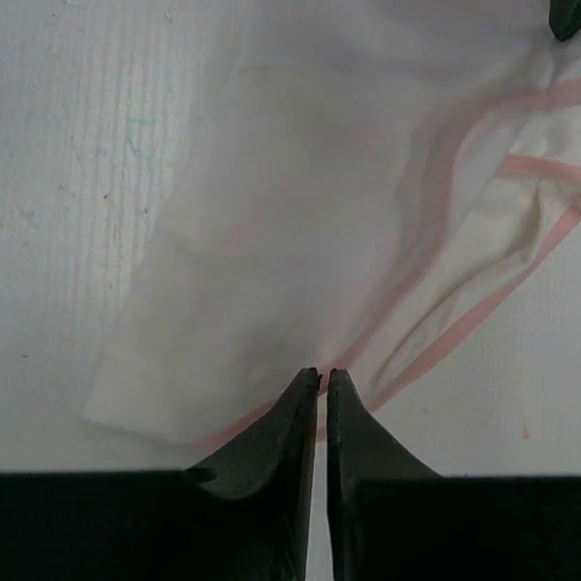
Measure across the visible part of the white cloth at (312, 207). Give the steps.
Real size ≈ 14.3 cm
Edge pixels: (191, 160), (511, 286)
Size in pixels = √((511 - 191)² + (286 - 160)²) = 344 px
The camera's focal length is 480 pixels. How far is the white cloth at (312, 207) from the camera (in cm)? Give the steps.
Depth = focal length × real size / size in pixels = 480 × 14.3 / 344 = 20.0 cm
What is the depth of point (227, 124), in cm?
17.8
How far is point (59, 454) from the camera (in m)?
0.16
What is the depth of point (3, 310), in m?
0.16
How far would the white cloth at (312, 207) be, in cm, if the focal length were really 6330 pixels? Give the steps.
Depth = focal length × real size / size in pixels = 6330 × 14.3 / 344 = 263.1 cm
